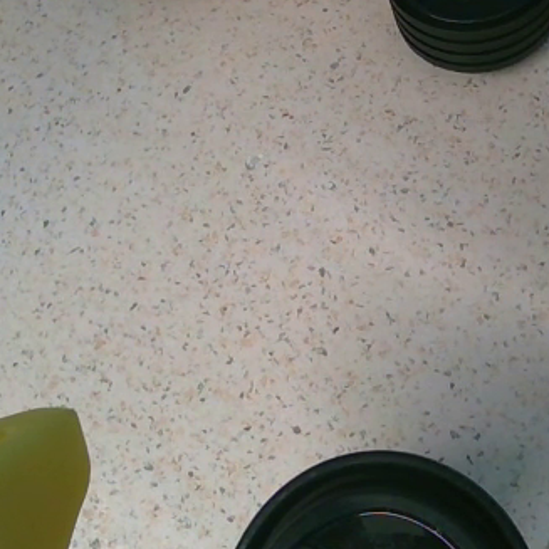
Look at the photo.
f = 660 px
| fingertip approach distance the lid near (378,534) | 5 centimetres |
